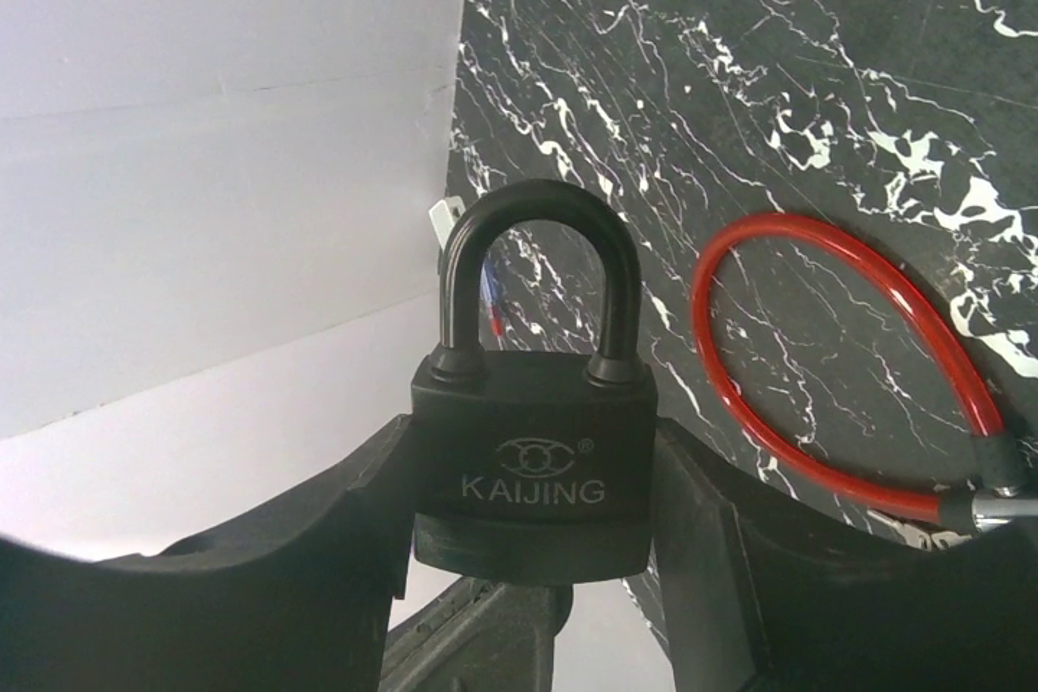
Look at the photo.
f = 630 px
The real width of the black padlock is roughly 2.0 inches.
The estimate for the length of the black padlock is 3.5 inches.
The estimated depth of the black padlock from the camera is 5.2 inches.
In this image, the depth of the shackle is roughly 4.7 inches.
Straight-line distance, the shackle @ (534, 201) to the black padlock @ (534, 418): 1.7 inches.
